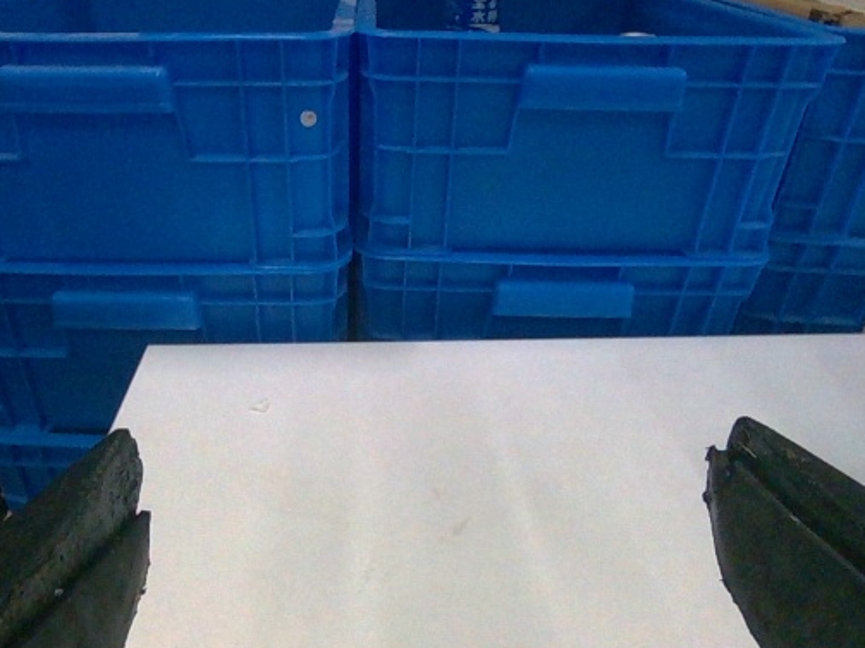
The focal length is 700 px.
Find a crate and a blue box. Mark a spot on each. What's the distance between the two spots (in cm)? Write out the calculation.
Crate: pixel (140, 119), depth: about 43.2 cm
Blue box: pixel (415, 296), depth: about 53.3 cm
Offset across the image: about 20.9 cm
Depth offset = 53.3 - 43.2 = 10.1 cm
Straight-line distance = sqrt(offset across the image^2 + depth offset^2) = sqrt(20.9^2 + 10.1^2) = 23.2 cm
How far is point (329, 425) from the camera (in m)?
0.432
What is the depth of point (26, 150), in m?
0.443
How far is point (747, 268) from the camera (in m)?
0.523
